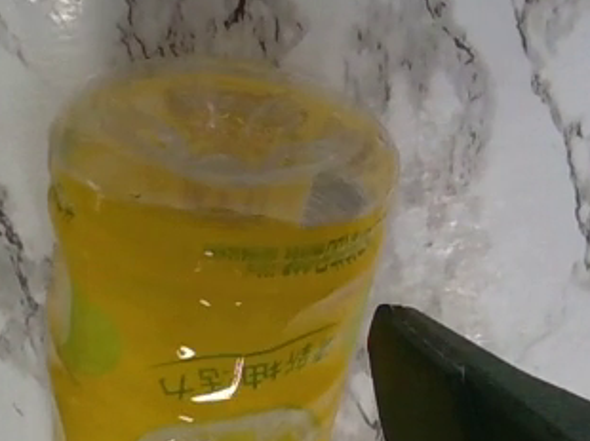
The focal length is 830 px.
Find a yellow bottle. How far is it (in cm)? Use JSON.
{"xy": [223, 172], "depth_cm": 14.3}
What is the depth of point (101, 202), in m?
0.141
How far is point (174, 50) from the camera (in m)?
0.195
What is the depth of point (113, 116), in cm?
15.4
